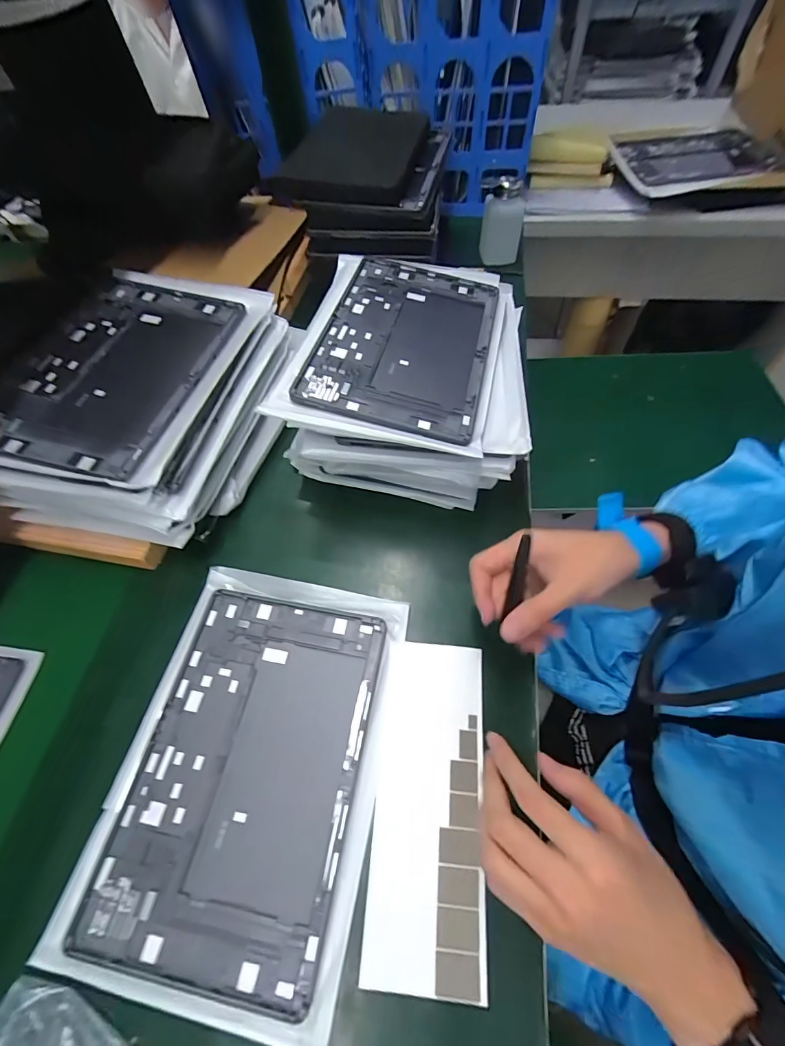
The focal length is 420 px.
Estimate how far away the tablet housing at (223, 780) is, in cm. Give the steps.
Endpoints: (268, 598), (186, 988)
Actual span ≈ 31.2 cm
Span in the image = √((268 − 186)² + (988 − 598)²) = 399 px
Depth = focal length × actual span / span in the image = 420 × 31.2 / 399 = 32.8 cm
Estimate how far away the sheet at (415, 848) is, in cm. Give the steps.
Endpoints: (422, 643), (422, 998)
Actual span ≈ 27.0 cm
Span in the image = 998 − 643 = 355 px
Depth = focal length × actual span / span in the image = 420 × 27.0 / 355 = 31.9 cm
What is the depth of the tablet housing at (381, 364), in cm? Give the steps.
Endpoints: (291, 385), (474, 429)
Actual span ≈ 19.7 cm
Span in the image = √((474 − 291)² + (429 − 385)²) = 188 px
Depth = focal length × actual span / span in the image = 420 × 19.7 / 188 = 44.0 cm
